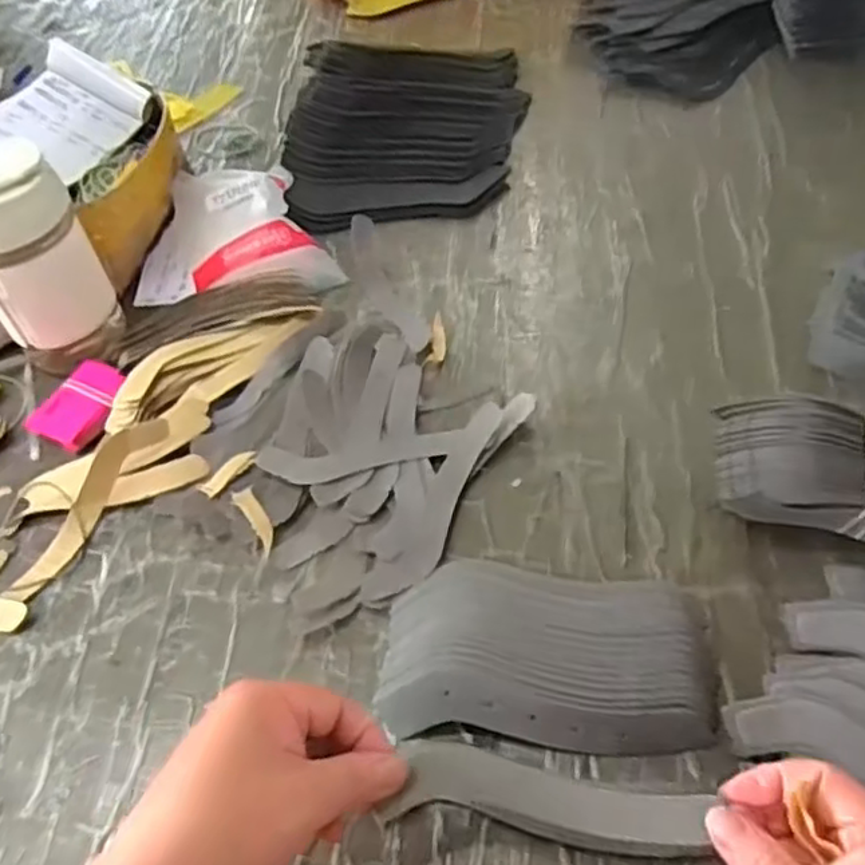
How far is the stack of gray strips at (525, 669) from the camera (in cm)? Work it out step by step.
Endpoints: (386, 650), (716, 676)
Physical size ≈ 17.8 cm
Apparent size = √((716 − 386)² + (676 − 650)²) = 331 px
Focal length ≈ 810 px
Depth = focal length × physical size ÷ apparent size = 810 × 17.8 ÷ 331 = 43.6 cm
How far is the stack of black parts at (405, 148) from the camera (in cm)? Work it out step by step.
Endpoints: (285, 128), (520, 126)
Physical size ≈ 21.6 cm
Apparent size = √((520 − 285)² + (128 − 126)²) = 235 px
Depth = focal length × physical size ÷ apparent size = 810 × 21.6 ÷ 235 = 74.5 cm
